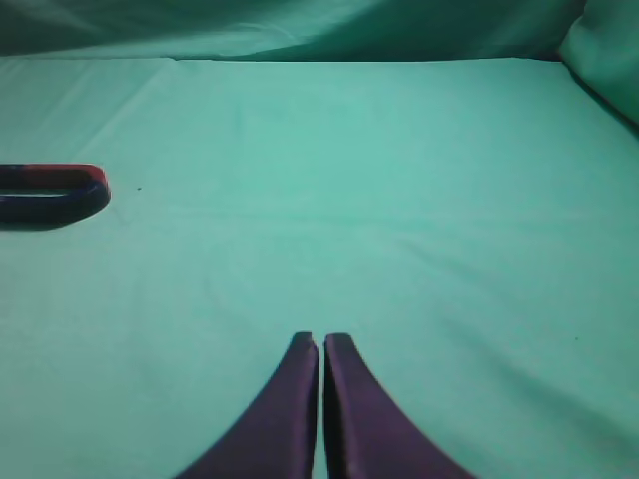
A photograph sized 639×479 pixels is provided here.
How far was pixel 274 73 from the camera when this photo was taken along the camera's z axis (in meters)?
0.65

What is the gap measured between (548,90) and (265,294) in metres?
0.44

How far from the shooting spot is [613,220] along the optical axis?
14.66 inches

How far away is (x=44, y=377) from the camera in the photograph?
276mm

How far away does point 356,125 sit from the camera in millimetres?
516

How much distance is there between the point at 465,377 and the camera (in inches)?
10.47

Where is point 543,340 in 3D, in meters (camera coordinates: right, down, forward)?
(0.128, 0.069, 0.284)

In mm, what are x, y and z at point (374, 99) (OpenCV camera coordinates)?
(62, -142, 569)

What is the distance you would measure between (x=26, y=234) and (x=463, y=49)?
0.57m

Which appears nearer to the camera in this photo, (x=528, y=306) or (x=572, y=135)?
(x=528, y=306)

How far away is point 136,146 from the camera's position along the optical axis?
496 millimetres

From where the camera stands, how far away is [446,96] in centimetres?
56.7

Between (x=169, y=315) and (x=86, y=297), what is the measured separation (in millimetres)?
62

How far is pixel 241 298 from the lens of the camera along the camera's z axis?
0.32m

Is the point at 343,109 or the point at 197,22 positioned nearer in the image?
the point at 343,109

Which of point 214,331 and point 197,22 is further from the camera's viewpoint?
point 197,22

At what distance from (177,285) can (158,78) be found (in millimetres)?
413

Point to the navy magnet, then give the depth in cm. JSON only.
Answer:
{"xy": [53, 196], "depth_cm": 42.4}
